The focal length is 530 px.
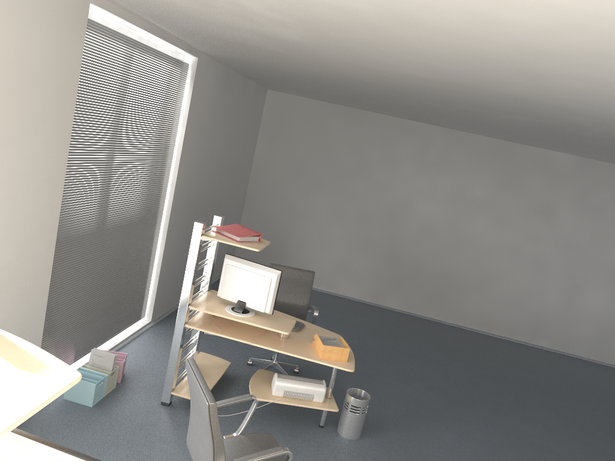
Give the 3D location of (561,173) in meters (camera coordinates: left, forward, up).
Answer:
(-3.80, 7.97, 0.86)

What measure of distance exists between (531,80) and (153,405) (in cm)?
368

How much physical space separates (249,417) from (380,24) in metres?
2.37

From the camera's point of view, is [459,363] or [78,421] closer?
[78,421]

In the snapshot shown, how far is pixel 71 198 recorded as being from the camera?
12.9 feet

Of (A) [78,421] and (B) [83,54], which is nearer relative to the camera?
(B) [83,54]

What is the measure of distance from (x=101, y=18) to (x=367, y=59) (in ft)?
6.44

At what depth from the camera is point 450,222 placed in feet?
27.3

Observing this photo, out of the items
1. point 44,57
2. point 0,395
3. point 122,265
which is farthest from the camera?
point 122,265

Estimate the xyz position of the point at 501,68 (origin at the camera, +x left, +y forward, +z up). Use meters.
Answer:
(-1.09, 2.99, 0.91)

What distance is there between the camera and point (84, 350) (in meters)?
4.71

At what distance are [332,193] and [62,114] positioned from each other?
17.9 ft

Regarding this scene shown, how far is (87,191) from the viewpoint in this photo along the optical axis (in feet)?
13.6

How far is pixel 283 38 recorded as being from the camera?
3.58 metres

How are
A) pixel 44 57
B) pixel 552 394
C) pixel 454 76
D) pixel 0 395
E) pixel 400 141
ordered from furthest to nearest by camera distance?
1. pixel 400 141
2. pixel 552 394
3. pixel 454 76
4. pixel 44 57
5. pixel 0 395

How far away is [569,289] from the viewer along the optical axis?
817 centimetres

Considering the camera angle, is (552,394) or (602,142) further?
(552,394)

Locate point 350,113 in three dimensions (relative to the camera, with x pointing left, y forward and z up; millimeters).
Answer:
(-671, 8321, 1834)

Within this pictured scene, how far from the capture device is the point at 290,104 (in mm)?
8443

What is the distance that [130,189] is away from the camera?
15.9 feet

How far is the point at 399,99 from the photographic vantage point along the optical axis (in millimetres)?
5744

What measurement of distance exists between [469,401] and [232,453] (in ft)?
11.6

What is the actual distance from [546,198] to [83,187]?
21.8ft
